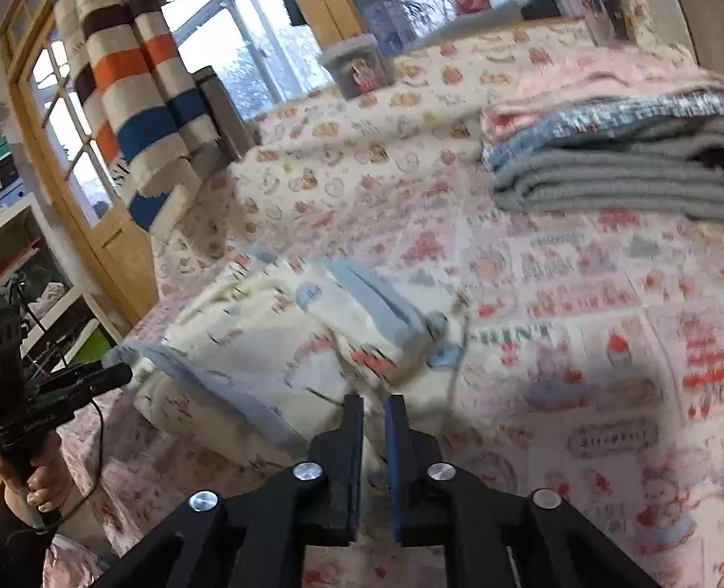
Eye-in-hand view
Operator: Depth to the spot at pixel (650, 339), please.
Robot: approximately 0.125 m
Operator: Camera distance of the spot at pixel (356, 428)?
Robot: approximately 0.097 m
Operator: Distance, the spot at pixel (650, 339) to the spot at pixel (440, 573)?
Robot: approximately 0.147 m
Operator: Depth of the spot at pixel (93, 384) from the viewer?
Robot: approximately 0.202 m
